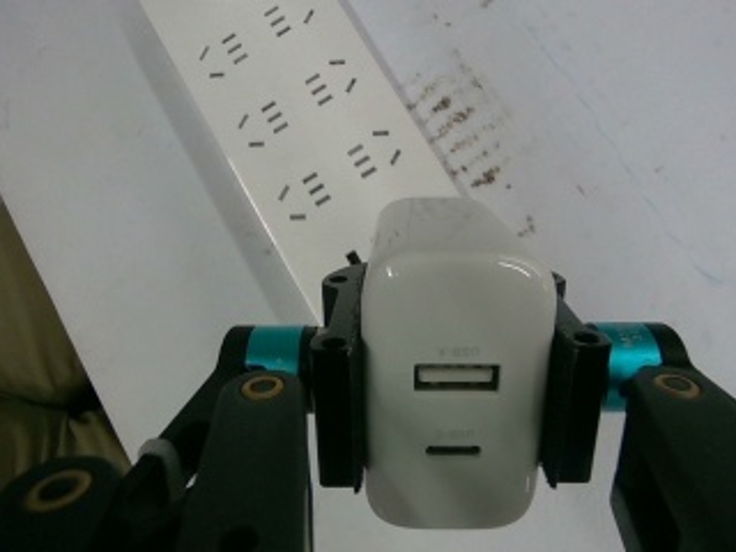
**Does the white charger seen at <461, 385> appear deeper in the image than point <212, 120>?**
No

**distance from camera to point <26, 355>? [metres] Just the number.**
0.44

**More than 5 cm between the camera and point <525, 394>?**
Yes

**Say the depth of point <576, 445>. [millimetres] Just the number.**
80

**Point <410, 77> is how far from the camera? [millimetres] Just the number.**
265

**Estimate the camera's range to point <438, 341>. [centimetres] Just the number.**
8

